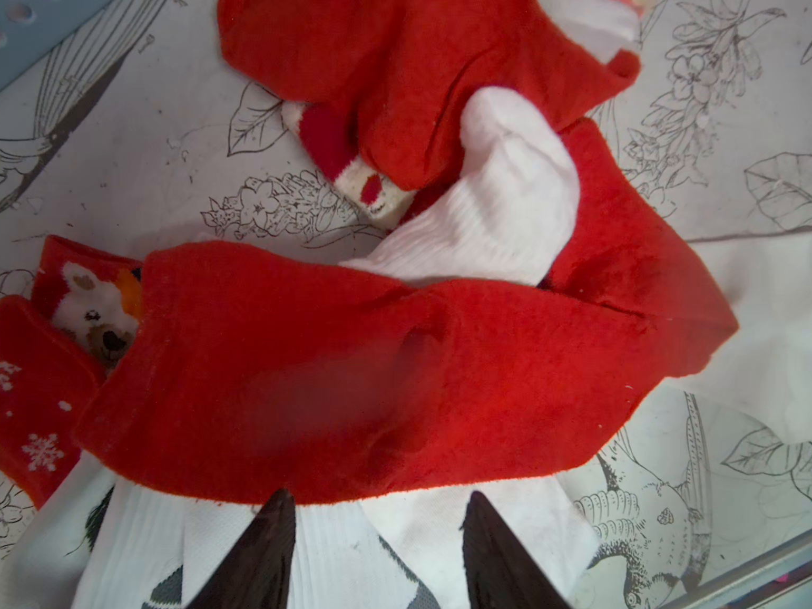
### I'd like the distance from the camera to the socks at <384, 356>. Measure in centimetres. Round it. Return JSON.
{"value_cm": 12}

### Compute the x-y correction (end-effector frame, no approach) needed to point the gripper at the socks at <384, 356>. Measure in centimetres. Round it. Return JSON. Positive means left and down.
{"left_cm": 0, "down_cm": -2}

